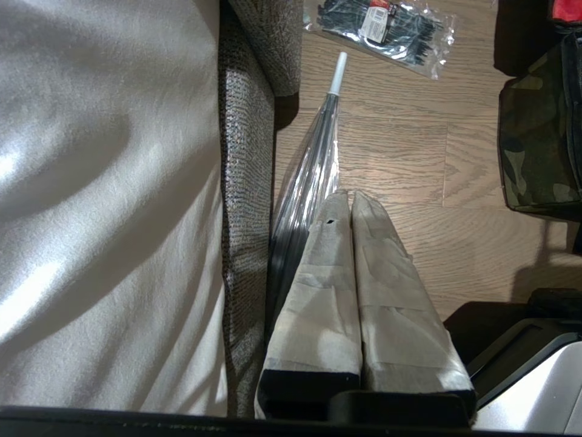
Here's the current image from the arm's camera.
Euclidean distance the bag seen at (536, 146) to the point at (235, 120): 42 cm.
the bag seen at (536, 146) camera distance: 51 cm.
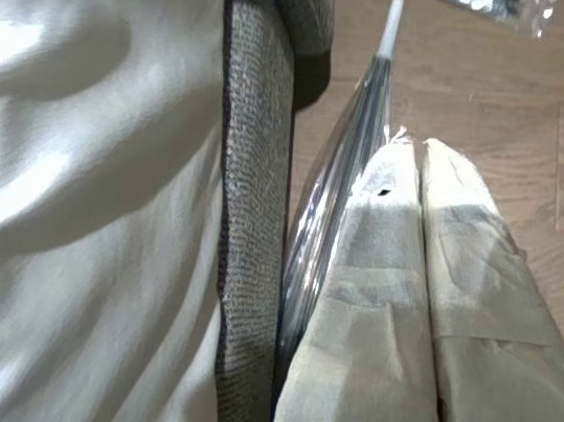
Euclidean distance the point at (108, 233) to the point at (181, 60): 9 cm.
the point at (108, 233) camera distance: 21 cm.
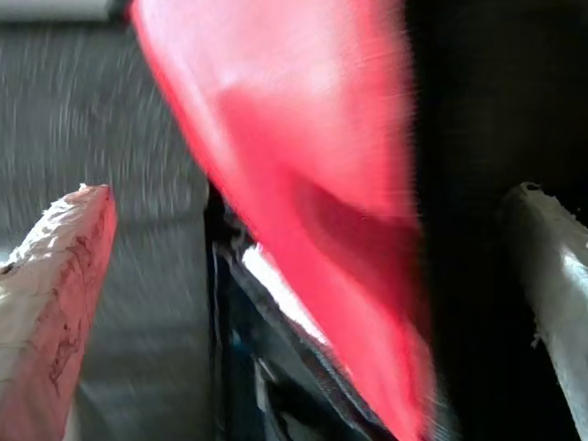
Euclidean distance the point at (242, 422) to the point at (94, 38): 48 cm.
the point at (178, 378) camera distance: 81 cm.
